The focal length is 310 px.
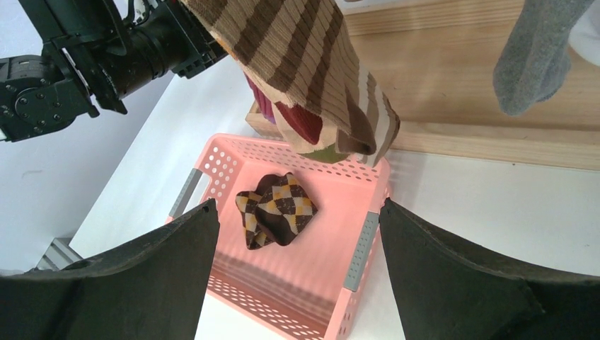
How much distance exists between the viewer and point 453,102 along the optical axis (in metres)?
0.411

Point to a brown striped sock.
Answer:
(304, 64)

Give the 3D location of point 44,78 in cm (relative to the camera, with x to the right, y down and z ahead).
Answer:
(-24.1, -8.6, 28.3)

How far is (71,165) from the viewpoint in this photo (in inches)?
27.98

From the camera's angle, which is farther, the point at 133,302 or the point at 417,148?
the point at 417,148

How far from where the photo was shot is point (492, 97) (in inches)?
15.33

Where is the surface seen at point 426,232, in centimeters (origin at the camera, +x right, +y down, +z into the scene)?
(4.0, 2.0, 9.9)

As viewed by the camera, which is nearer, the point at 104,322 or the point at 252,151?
the point at 104,322

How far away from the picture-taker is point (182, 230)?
0.336ft

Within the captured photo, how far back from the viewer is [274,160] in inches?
18.99

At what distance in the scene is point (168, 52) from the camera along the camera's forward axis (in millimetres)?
353

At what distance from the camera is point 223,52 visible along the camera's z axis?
414mm

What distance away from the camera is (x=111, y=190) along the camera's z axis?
698mm

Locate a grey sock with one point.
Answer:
(534,60)

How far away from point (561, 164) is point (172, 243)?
0.390 m

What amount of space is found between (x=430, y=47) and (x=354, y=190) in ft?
0.834

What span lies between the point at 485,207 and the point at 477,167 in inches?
1.99

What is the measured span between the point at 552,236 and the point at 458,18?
339 millimetres

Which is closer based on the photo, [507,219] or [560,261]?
[560,261]
